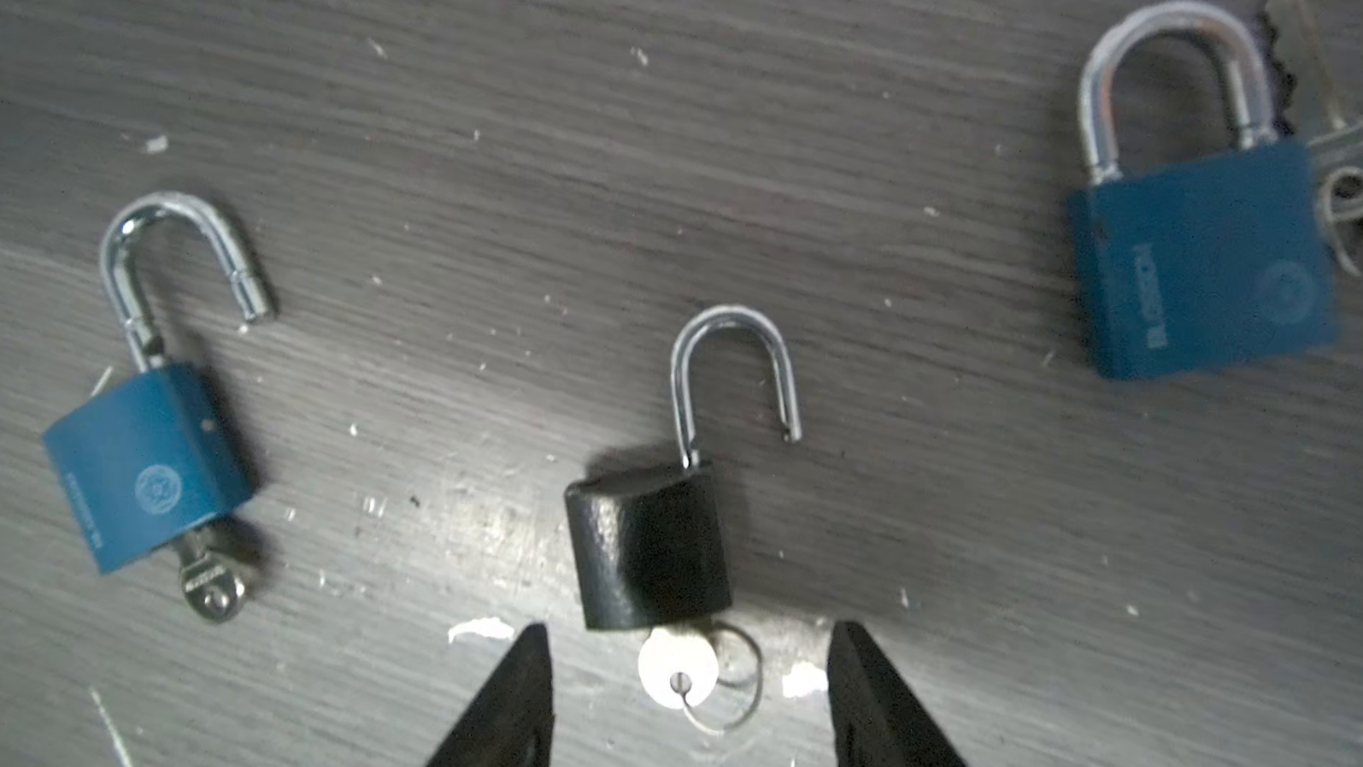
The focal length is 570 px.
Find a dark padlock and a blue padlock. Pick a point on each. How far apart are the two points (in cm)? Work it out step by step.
Dark padlock: pixel (643, 520), depth ≈ 11.6 cm
Blue padlock: pixel (1201, 256), depth ≈ 10.2 cm
Difference across the image ≈ 11.2 cm
Depth difference = 11.6 - 10.2 = 1.4 cm
Total distance = √(difference across the image² + depth difference²) = √(11.2² + 1.4²) = 11.3 cm
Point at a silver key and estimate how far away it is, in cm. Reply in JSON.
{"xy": [1355, 150], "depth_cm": 11.0}
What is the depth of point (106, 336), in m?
0.144
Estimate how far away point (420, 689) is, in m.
0.138
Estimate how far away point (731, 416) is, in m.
0.126
